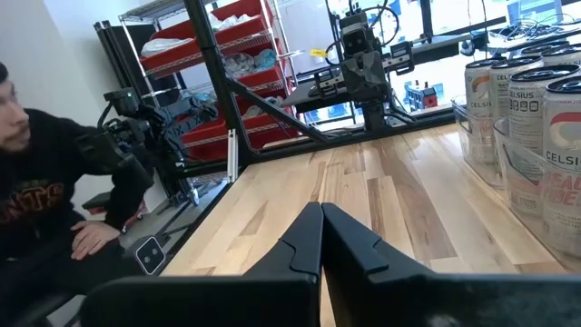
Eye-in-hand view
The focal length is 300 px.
Quick one: depth of the spot at [58, 110]?
Options: 7.1 ft | 4.8 ft | 10.5 ft | 3.3 ft
Answer: 7.1 ft
I need to know if the spot at [306, 231] is closer than 0.1 ft to the camera.
Options: Yes | No
Answer: No
Distance between the spot at [160, 56] and the spot at [306, 231] please
Options: 8.2 ft | 17.9 ft
Answer: 8.2 ft
depth from camera for the spot at [219, 242]
Options: 1.0 ft | 0.6 ft | 1.5 ft | 2.4 ft
Answer: 1.5 ft
From this vantage point, how far off is the spot at [186, 66]?
Options: 10.9 ft | 7.4 ft
Answer: 7.4 ft
Is the separation between the spot at [394, 198] and the camera under 2.5 ft?
Options: No | Yes
Answer: Yes
Camera distance of the spot at [160, 56]?
Options: 4.0 ft | 7.2 ft
Answer: 7.2 ft
